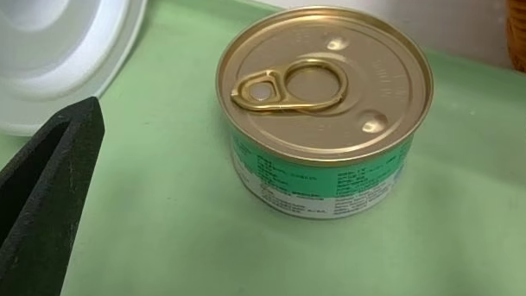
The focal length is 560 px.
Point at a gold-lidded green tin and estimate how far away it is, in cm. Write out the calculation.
Position in the image: (325, 85)
Edge pixels: (270, 203), (358, 11)
Size in pixels = sqrt((358 - 270)**2 + (203 - 11)**2) = 211 px
True size ~ 7.0 cm
Depth = focal length * true size / size in pixels = 560 * 7.0 / 211 = 18.6 cm
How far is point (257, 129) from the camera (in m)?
0.164
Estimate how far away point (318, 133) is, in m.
0.162
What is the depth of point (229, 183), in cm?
21.0
